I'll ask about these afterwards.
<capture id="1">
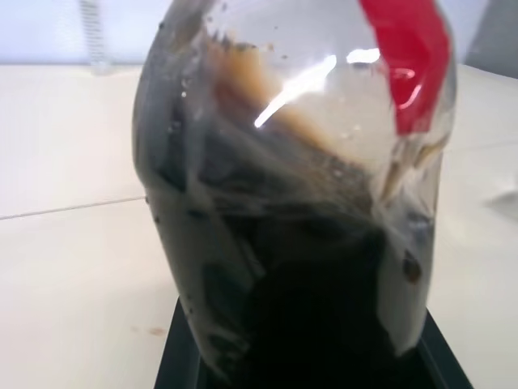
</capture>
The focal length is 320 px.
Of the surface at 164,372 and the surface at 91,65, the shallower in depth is the surface at 164,372.
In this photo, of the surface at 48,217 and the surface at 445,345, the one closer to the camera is the surface at 445,345.
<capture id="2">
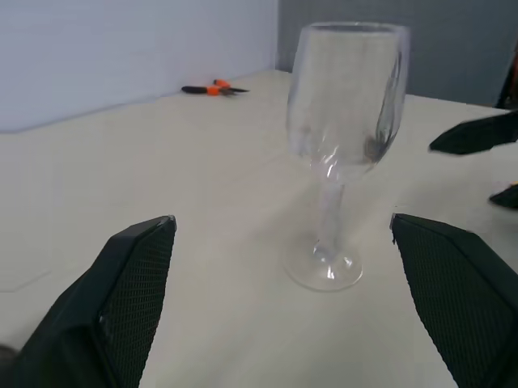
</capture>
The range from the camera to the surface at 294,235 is 293 mm.
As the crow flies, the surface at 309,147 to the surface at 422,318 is 125 mm.
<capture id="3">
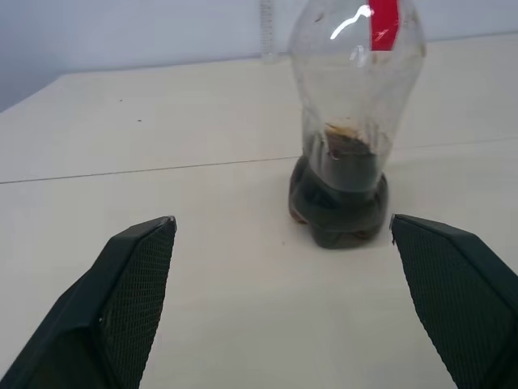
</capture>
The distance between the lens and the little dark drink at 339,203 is 185 mm.
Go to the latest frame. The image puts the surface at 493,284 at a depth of 61 mm.
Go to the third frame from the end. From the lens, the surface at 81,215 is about 196 mm away.
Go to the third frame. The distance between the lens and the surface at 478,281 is 64 mm.
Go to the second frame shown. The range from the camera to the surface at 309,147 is 191 mm.
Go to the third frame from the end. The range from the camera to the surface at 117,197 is 215 mm.
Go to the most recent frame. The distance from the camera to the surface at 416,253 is 87 mm.
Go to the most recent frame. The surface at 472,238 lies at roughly 73 mm from the camera.
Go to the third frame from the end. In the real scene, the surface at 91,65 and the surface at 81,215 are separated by 340 mm, point to point.
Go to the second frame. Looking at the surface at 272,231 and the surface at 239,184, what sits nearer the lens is the surface at 272,231.
